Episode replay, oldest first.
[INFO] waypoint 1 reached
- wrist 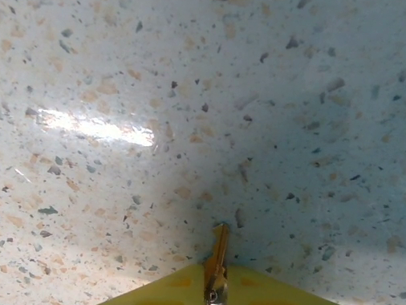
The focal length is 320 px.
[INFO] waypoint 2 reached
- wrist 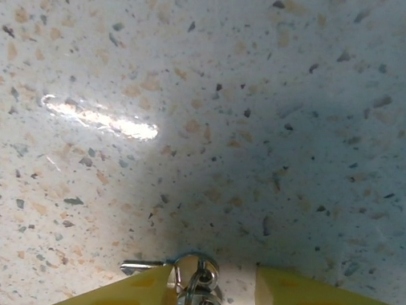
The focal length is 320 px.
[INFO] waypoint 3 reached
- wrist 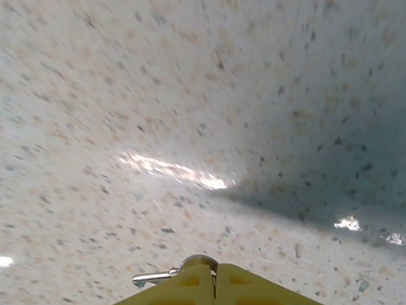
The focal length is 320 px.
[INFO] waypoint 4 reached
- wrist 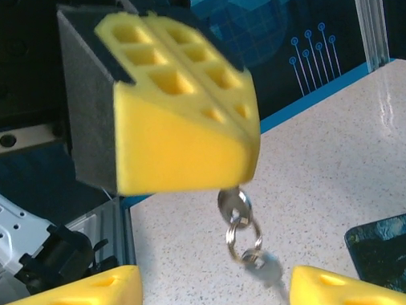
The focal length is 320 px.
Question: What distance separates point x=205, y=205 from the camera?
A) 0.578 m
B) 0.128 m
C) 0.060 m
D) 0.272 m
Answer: A

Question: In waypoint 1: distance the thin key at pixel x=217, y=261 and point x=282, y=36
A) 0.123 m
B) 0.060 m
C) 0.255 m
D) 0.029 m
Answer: B

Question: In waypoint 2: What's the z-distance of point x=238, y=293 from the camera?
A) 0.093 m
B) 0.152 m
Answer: A

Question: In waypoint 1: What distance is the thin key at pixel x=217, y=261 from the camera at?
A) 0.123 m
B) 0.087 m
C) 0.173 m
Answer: B

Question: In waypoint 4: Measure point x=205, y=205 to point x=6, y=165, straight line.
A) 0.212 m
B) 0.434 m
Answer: B

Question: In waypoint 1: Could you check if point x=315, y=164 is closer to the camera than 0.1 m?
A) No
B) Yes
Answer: B

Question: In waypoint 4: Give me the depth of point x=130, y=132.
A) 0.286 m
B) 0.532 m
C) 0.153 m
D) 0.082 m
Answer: D

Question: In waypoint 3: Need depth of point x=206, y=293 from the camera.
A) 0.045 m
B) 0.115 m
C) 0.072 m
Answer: C

